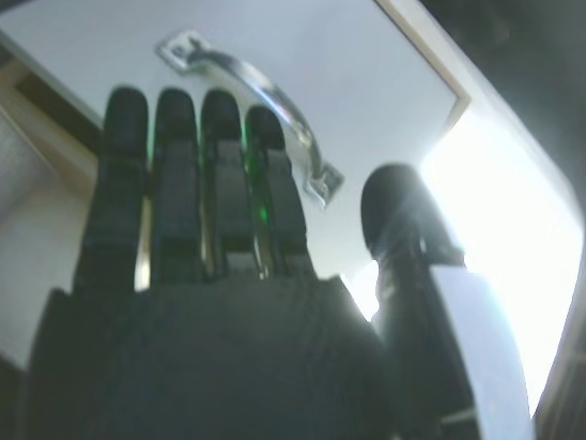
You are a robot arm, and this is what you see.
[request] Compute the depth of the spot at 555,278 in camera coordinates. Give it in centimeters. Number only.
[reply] 60.4
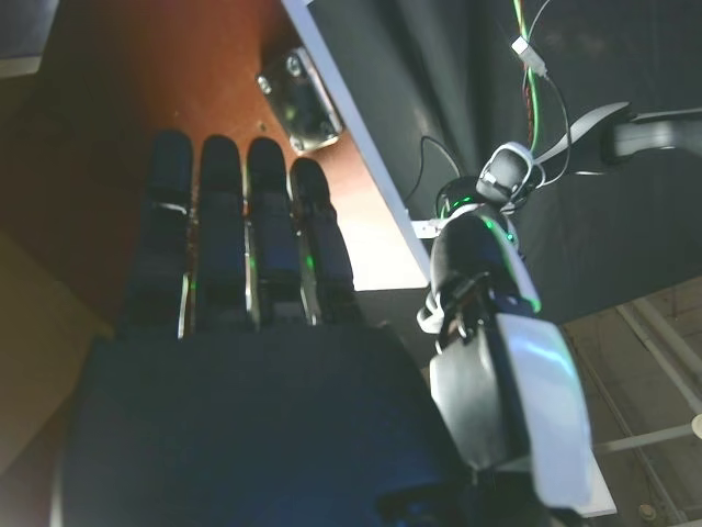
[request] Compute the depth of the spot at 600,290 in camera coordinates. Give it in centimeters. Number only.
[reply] 96.9
